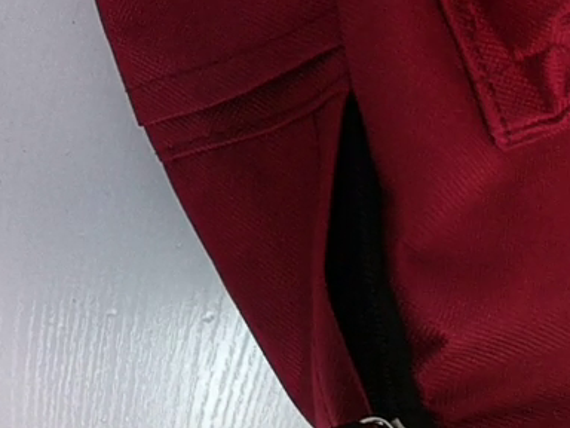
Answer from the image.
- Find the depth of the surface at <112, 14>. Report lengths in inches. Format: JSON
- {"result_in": 4.9}
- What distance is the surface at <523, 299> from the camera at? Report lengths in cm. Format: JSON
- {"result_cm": 12.9}
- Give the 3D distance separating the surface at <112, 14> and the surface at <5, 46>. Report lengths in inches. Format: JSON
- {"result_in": 1.4}
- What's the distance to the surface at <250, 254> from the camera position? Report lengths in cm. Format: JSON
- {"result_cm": 13.0}
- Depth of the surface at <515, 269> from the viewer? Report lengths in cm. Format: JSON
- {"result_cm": 12.8}
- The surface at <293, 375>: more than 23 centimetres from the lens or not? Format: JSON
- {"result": false}
